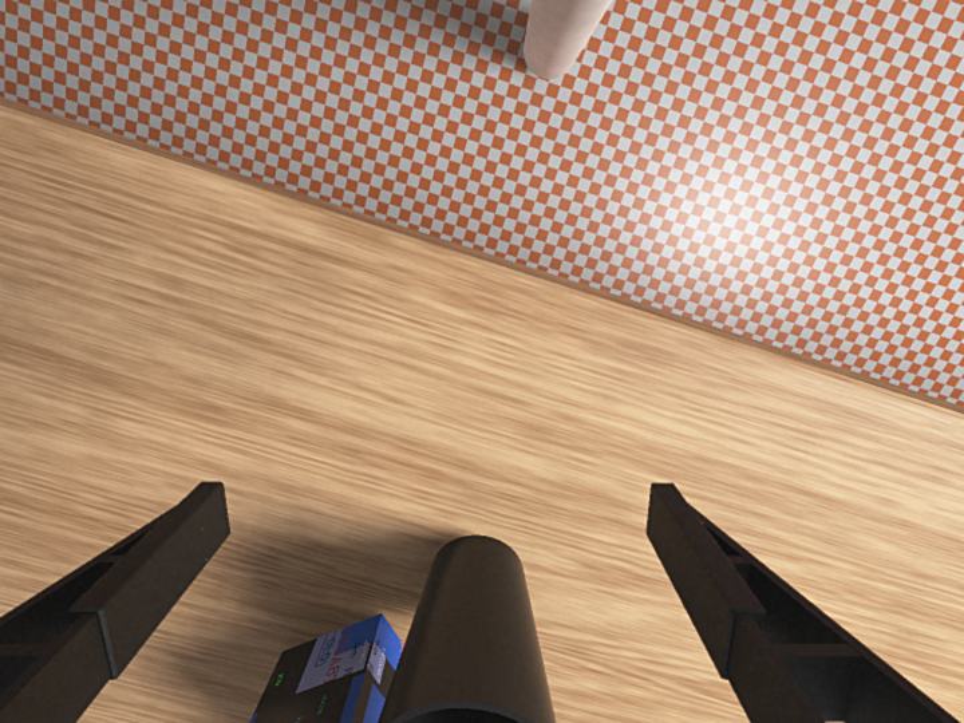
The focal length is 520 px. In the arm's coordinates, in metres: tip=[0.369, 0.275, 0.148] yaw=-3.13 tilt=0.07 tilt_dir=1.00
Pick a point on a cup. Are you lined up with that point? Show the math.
Cup: at (471, 643)
Going straight down, the gripper lands at: (466, 359)
Gap right in the picture ≈ 0.006 m
Gap up in the picture ≈ -0.086 m
Picture right, in the arm's axes = (cos(yaw), sin(yaw)) = (cos(-3.13), sin(-3.13)) = (-1.000, -0.012)
Picture up, in the arm's axes = (-sin(yaw), cos(yaw)) = (0.012, -1.000)
Move = gap right · picture right + gap up · picture up = 0.006 · (-1.000, -0.012) + (-0.086) · (0.012, -1.000) = (-0.007, 0.086) m
Goal = tip + move = (0.369, 0.275) + (-0.007, 0.086) = (0.362, 0.361) m
Length of the move = √((-0.007)² + 0.086²) = 0.086 m
Lined up (within 0.02 m)? 0.086 ≥ 0.02, so no
